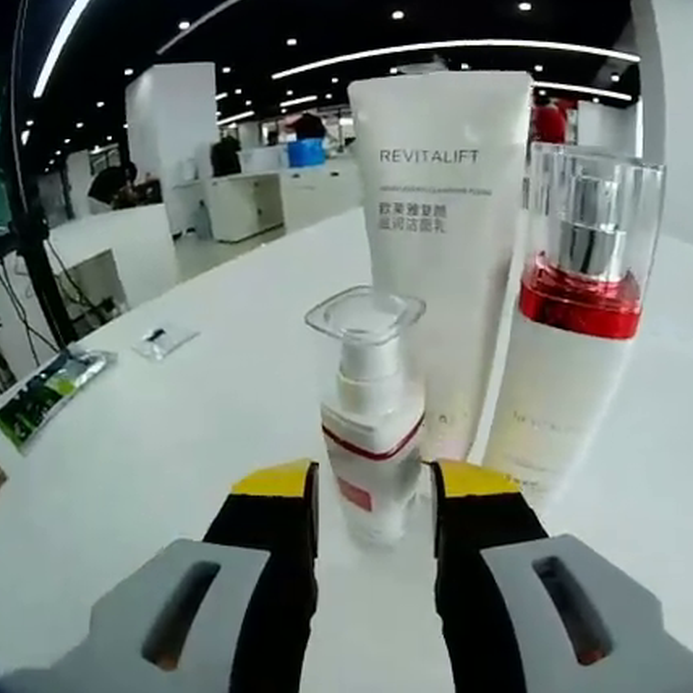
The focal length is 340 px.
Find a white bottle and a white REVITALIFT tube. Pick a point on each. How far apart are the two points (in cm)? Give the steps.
White bottle: pixel (373, 402), depth ≈ 8.7 cm
White REVITALIFT tube: pixel (441, 135), depth ≈ 8.8 cm
Gap in the image plane ≈ 7.7 cm
Depth gap = 8.8 - 8.7 = 0.1 cm
Straight-line distance = sqrt(gap in the image plane^2 + depth gap^2) = sqrt(7.7^2 + 0.1^2) = 7.7 cm
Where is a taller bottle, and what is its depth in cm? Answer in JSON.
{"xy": [595, 203], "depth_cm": 7.2}
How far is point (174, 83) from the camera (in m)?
3.019
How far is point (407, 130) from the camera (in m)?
0.092
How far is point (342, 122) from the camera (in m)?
4.818
